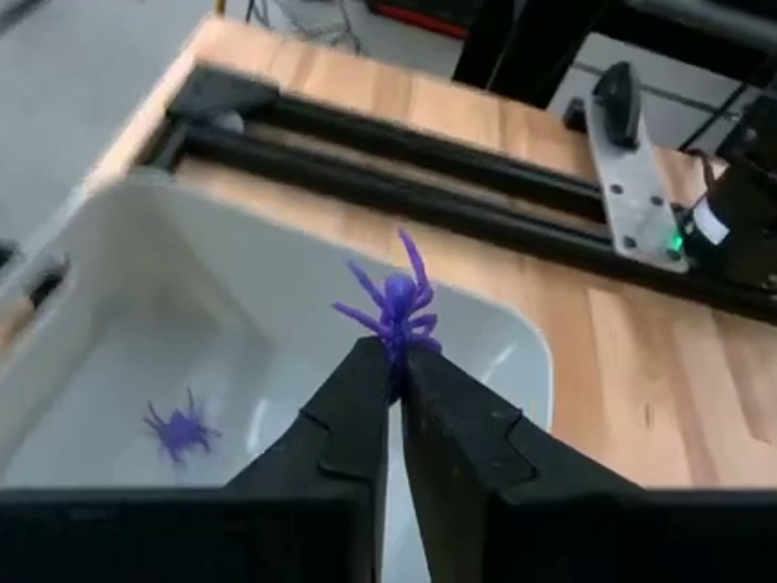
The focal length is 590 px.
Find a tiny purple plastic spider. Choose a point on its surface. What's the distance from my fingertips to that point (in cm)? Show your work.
Where the fingertips would meet: pixel (395, 367), depth ≈ 11.0 cm
Tiny purple plastic spider: pixel (182, 432), depth ≈ 25.3 cm
Forward = object depth − fingertip depth = 25.3 − 11.0 = 14.3 cm
Right of the fingertips ≈ -7.9 cm
Down from the fingertips ≈ 5.4 cm
Distance = √(forward² + right² + down²) = √(14.3² + (-7.9)² + 5.4²) = 17.2 cm
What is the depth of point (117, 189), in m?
0.241
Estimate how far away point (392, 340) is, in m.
0.104
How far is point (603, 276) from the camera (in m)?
0.380
